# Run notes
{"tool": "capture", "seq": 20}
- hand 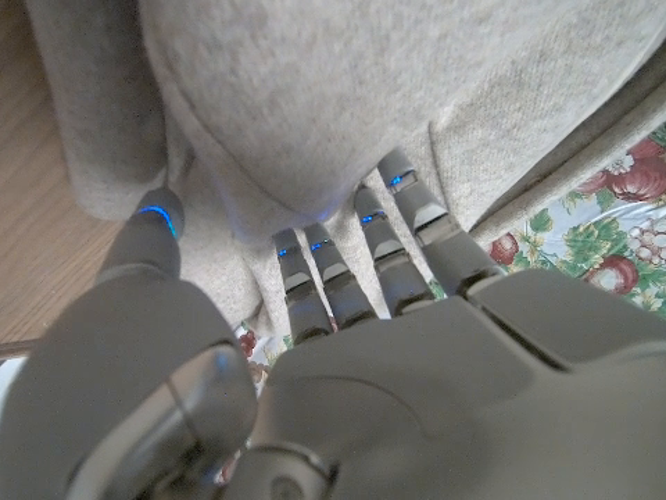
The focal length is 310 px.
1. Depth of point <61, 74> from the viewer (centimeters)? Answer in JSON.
{"value_cm": 9.9}
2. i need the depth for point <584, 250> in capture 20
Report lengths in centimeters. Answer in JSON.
{"value_cm": 53.4}
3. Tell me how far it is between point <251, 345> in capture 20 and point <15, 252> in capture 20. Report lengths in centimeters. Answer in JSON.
{"value_cm": 43.8}
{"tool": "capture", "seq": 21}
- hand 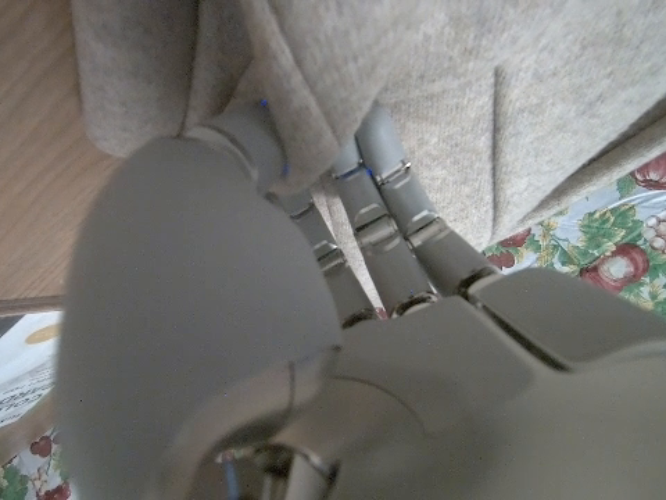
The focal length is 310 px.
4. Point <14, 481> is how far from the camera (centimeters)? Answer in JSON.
{"value_cm": 56.0}
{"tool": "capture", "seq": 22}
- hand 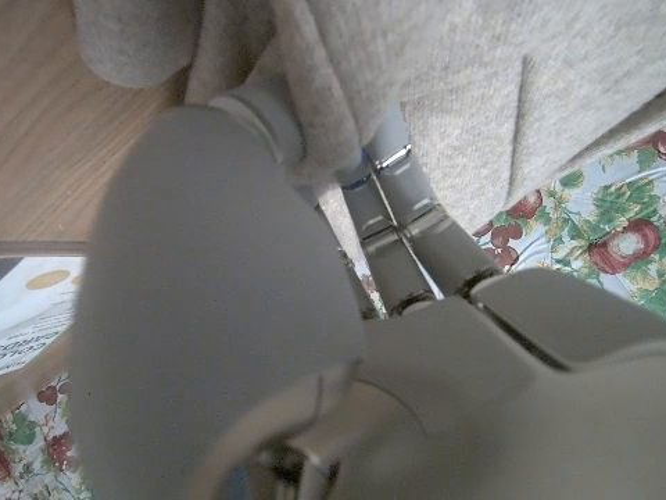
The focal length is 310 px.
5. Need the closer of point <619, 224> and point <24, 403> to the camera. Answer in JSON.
{"value": "point <619, 224>"}
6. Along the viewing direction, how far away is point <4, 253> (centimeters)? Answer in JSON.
{"value_cm": 17.9}
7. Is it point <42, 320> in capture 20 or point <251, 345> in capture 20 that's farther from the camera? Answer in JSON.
{"value": "point <251, 345> in capture 20"}
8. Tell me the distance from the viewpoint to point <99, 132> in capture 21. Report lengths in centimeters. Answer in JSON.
{"value_cm": 13.0}
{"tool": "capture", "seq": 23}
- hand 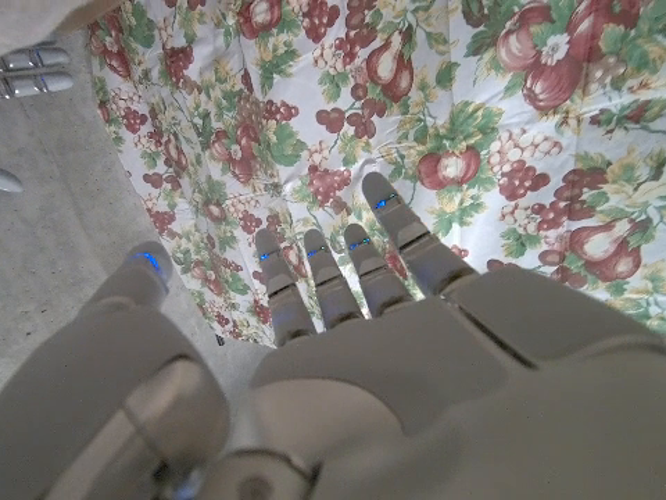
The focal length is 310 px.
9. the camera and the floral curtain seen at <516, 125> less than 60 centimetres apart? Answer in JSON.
{"value": true}
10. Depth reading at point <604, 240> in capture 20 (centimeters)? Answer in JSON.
{"value_cm": 53.1}
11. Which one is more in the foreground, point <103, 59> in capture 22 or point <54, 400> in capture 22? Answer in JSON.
{"value": "point <103, 59> in capture 22"}
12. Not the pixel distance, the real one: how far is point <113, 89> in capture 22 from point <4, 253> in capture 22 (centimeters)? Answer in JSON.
{"value_cm": 13.5}
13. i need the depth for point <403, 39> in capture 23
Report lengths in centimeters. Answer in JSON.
{"value_cm": 49.2}
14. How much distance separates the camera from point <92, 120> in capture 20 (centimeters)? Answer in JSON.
{"value_cm": 11.2}
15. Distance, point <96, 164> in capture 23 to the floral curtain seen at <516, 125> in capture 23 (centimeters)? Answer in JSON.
{"value_cm": 90.1}
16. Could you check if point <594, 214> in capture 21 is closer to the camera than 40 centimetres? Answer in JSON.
{"value": false}
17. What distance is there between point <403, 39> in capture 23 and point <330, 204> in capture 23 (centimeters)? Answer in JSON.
{"value_cm": 27.6}
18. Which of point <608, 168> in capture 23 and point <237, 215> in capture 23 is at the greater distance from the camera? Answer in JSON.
{"value": "point <237, 215> in capture 23"}
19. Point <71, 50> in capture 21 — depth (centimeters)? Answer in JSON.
{"value_cm": 10.8}
